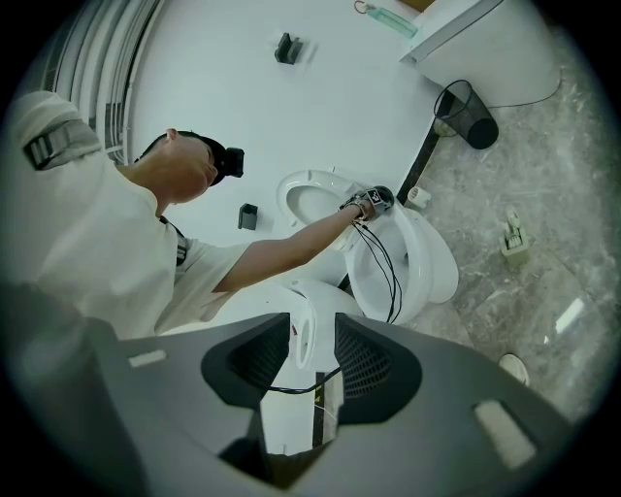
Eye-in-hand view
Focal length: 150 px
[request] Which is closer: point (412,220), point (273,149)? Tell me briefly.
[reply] Point (412,220).
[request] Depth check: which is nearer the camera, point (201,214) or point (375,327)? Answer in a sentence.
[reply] The closer one is point (375,327).
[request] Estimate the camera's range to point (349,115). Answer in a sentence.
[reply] I'd say 668 mm.
